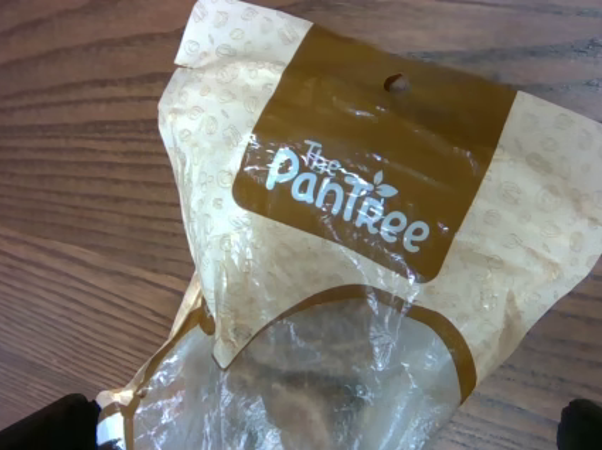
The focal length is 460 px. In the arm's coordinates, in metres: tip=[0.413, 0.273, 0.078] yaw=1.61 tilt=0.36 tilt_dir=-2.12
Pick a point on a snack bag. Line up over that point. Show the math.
Snack bag: at (405, 195)
Spot straight below the gripper: (394, 320)
Error right in the image ≈ 0.002 m
Error up in the image ≈ 0.041 m
Image right, in the arm's axes = (cos(yaw), sin(yaw)) = (cos(1.61), sin(1.61)) = (-0.039, 0.999)
Image up, in the arm's axes = (-sin(yaw), cos(yaw)) = (-0.999, -0.039)
Move = error right · image right + error up · image up = 0.002 · (-0.039, 0.999) + 0.041 · (-0.999, -0.039) = (-0.041, 0.000) m
Goal = tip + move = (0.413, 0.273) + (-0.041, 0.000) = (0.372, 0.273) m
Distance to move = √((-0.041)² + 0.000²) = 0.041 m
Lined up already (within 0.02 m)? 0.041 ≥ 0.02, so no
